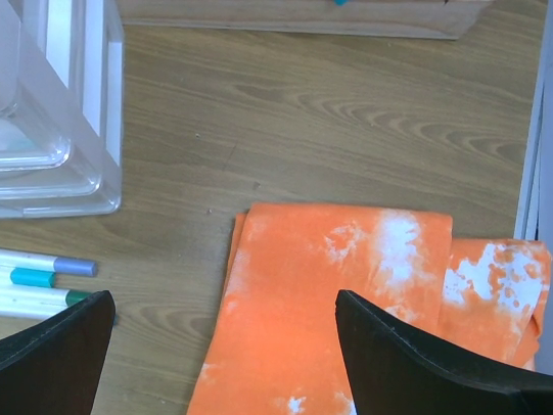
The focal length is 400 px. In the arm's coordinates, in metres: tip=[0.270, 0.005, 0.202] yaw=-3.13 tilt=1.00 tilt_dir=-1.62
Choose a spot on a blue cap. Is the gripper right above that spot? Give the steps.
Blue cap: pixel (64, 265)
Spot straight below the gripper: (211, 300)
Offset right in the picture ≈ -0.117 m
Offset up in the picture ≈ 0.028 m
Picture right, in the arm's axes = (cos(yaw), sin(yaw)) = (cos(-3.13), sin(-3.13)) = (-1.000, -0.012)
Picture up, in the arm's axes = (-sin(yaw), cos(yaw)) = (0.012, -1.000)
Move = offset right × picture right + offset up × picture up = -0.117 × (-1.000, -0.012) + 0.028 × (0.012, -1.000) = (0.117, -0.027) m
New position = tip + move = (0.270, 0.005) + (0.117, -0.027) = (0.387, -0.022) m
Distance to move = √(0.117² + (-0.027)²) = 0.120 m
Lined up (within 0.02 m)? 0.120 ≥ 0.02, so no
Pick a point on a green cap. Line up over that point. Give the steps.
Green cap: pixel (21, 276)
Spot straight below the gripper: (211, 300)
Offset right in the picture ≈ -0.149 m
Offset up in the picture ≈ 0.019 m
Picture right, in the arm's axes = (cos(yaw), sin(yaw)) = (cos(-3.13), sin(-3.13)) = (-1.000, -0.012)
Picture up, in the arm's axes = (-sin(yaw), cos(yaw)) = (0.012, -1.000)
Move = offset right × picture right + offset up × picture up = -0.149 × (-1.000, -0.012) + 0.019 × (0.012, -1.000) = (0.149, -0.017) m
New position = tip + move = (0.270, 0.005) + (0.149, -0.017) = (0.419, -0.012) m
Distance to move = √(0.149² + (-0.017)²) = 0.150 m
Lined up before moving (within 0.02 m)? 0.150 ≥ 0.02, so no
